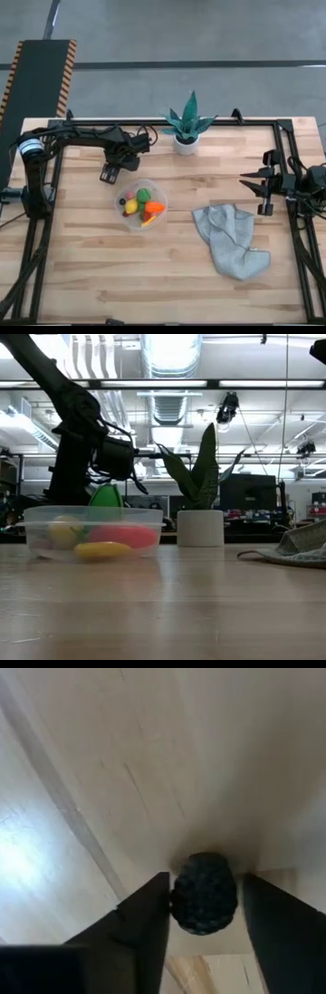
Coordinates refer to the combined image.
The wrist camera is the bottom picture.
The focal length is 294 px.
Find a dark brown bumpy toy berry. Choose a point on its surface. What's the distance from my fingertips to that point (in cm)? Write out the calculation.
Where the fingertips would meet: at (208, 885), depth: about 11.0 cm
Dark brown bumpy toy berry: at (204, 893), depth: about 9.1 cm
Ahead = object depth - fingertip depth = 9.1 - 11.0 = -1.9 cm
Right of the fingertips: about -0.3 cm
Down from the fingertips: about -0.1 cm
Distance = sqrt(ahead^2 + right^2 + down^2) = sqrt((-1.9)^2 + (-0.3)^2 + (-0.1)^2) = 1.9 cm
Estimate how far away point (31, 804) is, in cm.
9.7
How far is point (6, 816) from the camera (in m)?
0.102
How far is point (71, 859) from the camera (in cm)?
11.0
